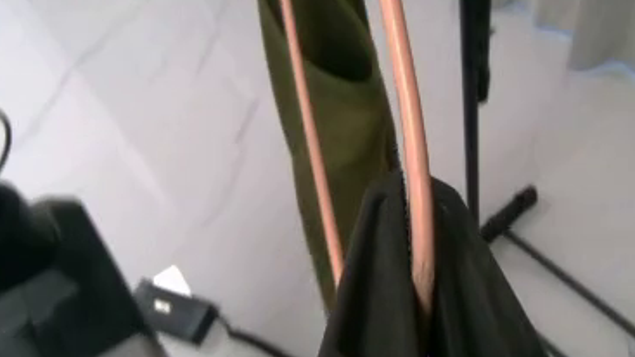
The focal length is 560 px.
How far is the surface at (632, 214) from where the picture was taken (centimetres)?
120
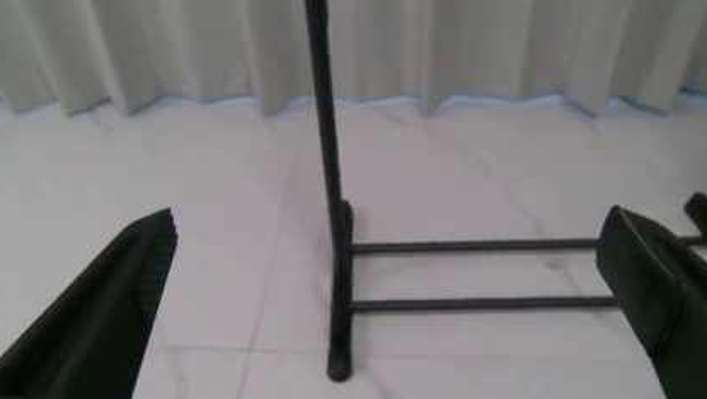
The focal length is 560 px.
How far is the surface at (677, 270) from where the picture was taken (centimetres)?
17
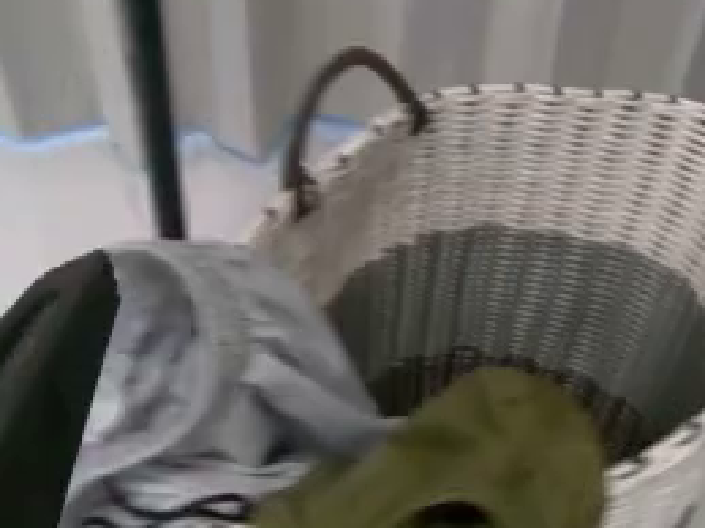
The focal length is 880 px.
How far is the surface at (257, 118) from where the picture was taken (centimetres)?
130
